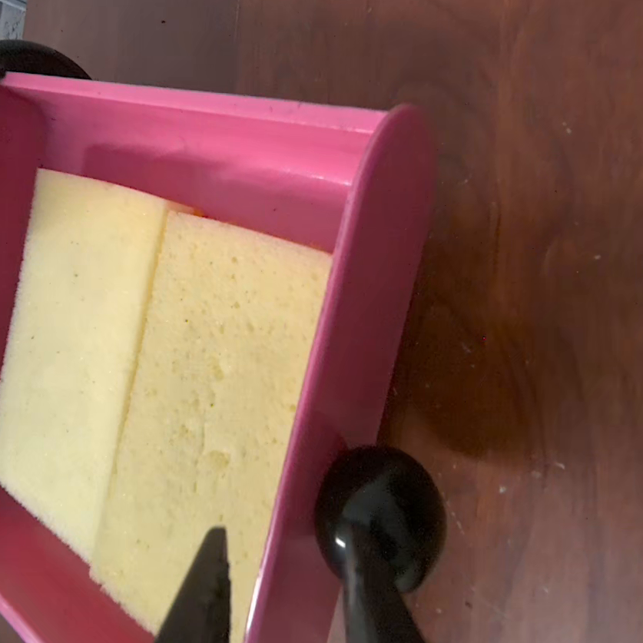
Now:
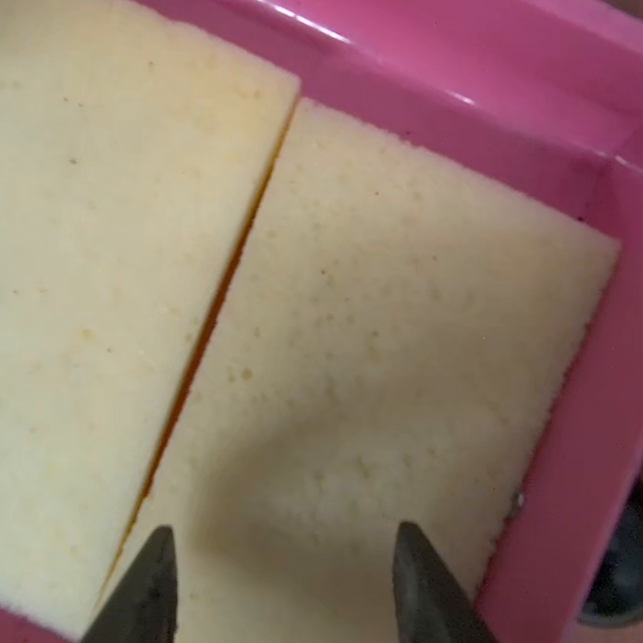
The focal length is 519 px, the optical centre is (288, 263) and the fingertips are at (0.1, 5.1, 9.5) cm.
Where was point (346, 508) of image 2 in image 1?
[211, 486]
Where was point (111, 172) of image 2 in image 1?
[90, 278]
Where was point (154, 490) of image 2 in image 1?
[117, 469]
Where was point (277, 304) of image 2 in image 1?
[166, 345]
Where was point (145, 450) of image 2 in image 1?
[112, 444]
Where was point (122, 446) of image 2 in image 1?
[102, 441]
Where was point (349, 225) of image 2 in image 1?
[199, 287]
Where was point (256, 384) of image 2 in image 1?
[159, 398]
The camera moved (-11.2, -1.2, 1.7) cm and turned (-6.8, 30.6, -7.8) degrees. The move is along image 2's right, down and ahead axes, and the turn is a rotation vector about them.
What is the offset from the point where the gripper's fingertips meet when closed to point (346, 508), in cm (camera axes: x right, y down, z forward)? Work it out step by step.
Same point in image 1: (211, 486)
Lens distortion: small
Corrected for the turn = (211, 486) rotated by (6.8, -30.6, 7.8) degrees = (-156, 430)
Disparity in x = -156 - 346 = -502 px
Pixels from centre = -156 - 288 = -444 px
Depth = (focal length * move right - pixels from centre * move ahead) / disparity = (519 * (-11.2) - (-444) * 1.7) / (-502) = (-5812.8 - (-754.8)) / (-502) = -5058 / (-502) = 10.1 cm
Right of the camera: about 1.1 cm
Down from the camera: about 4.5 cm
From the fingertips = (right, down, depth) - fingertips = (1.1, 4.5, 10.1) - (0.1, 5.1, 9.5) = (1.0, -0.6, 0.6) cm
Between the fingers? maybe
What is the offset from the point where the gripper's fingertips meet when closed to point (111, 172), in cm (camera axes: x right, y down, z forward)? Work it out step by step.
Same point in image 1: (90, 278)
Lens distortion: small
Corrected for the turn = (90, 278) rotated by (6.8, -30.6, 7.8) degrees = (-363, 140)
Disparity in x = -363 - 111 = -474 px
Pixels from centre = -363 - 288 = -651 px
Depth = (focal length * move right - pixels from centre * move ahead) / disparity = (519 * (-11.2) - (-651) * 1.7) / (-474) = (-5812.8 - (-1106.7)) / (-474) = -4706.1 / (-474) = 9.9 cm
Right of the camera = (x - centre x) * depth / focal length = (111 - 288) * 9.9 / 519 = -3.4 cm
Down from the camera = (y - centre y) * depth / focal length = (172 - 263) * 9.9 / 519 = -1.7 cm
From the fingertips = (right, down, depth) - fingertips = (-3.4, -1.7, 9.9) - (0.1, 5.1, 9.5) = (-3.5, -6.8, 0.4) cm
Between the fingers? no
